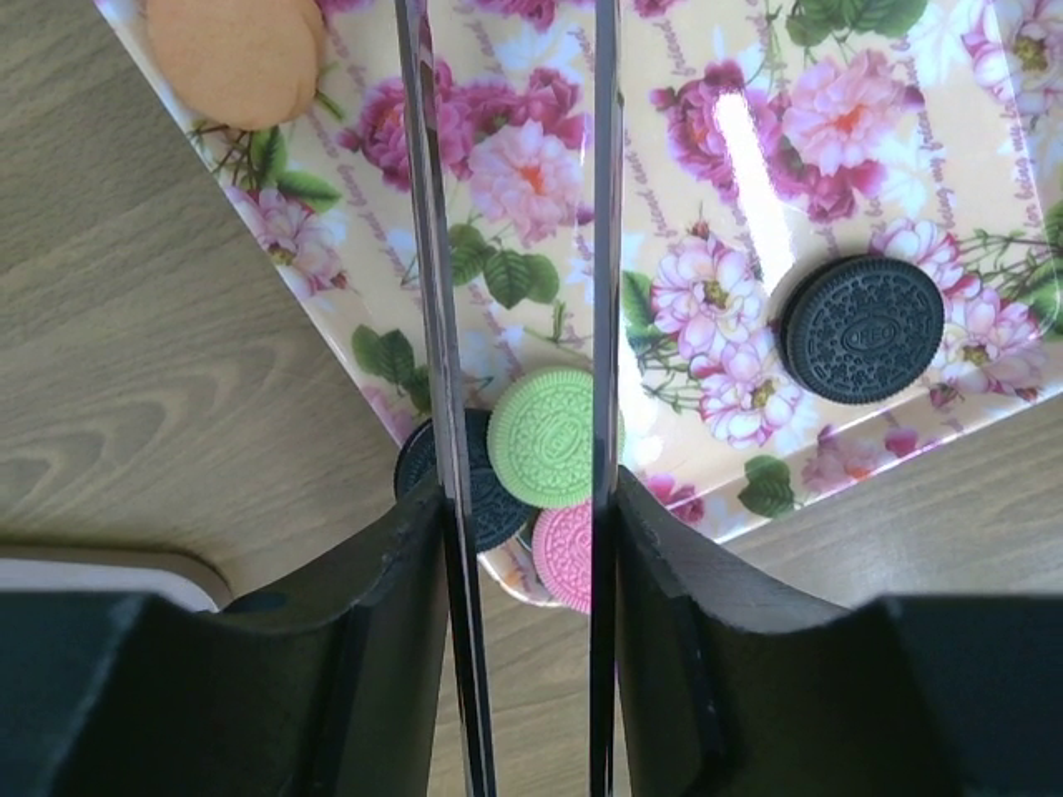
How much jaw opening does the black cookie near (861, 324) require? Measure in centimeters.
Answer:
Looks like 4.8 centimeters.
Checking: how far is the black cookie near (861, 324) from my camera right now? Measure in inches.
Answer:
Maybe 7.5 inches.
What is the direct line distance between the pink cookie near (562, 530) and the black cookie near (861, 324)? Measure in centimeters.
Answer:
11.2 centimeters
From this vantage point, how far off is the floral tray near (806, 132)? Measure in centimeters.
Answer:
Approximately 18.1 centimeters.
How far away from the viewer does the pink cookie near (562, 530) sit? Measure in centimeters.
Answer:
Maybe 21.8 centimeters.
